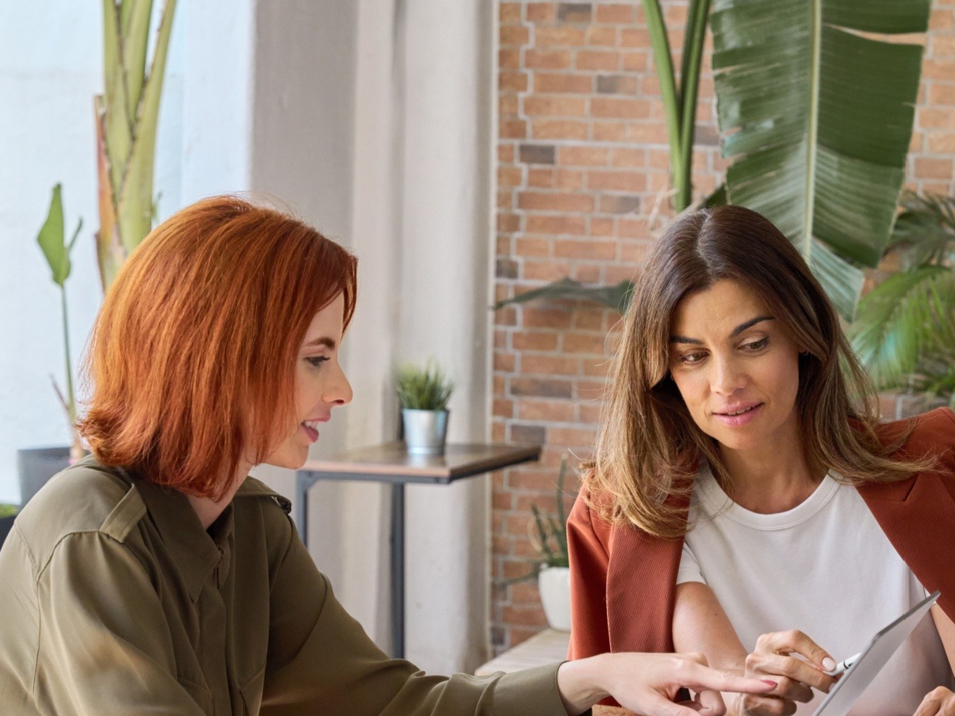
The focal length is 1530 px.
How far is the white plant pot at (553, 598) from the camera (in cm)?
478.5
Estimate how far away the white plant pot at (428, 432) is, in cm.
441.0
